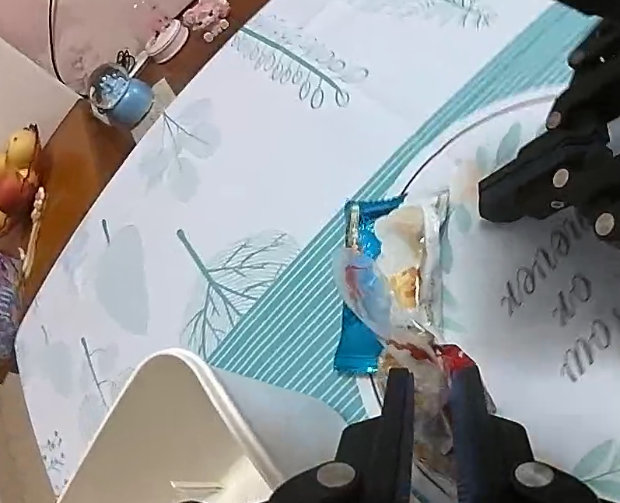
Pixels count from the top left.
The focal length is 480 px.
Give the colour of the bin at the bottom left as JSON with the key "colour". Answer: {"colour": "white"}
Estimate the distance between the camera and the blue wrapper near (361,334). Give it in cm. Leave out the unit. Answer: 21
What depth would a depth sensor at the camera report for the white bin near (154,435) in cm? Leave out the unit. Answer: 17
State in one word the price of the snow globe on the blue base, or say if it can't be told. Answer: Unknown
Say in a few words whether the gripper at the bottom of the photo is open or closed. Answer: Partly closed, around a wrapper
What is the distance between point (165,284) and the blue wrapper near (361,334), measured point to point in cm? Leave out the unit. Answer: 14
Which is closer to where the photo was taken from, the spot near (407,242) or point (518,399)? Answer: point (518,399)
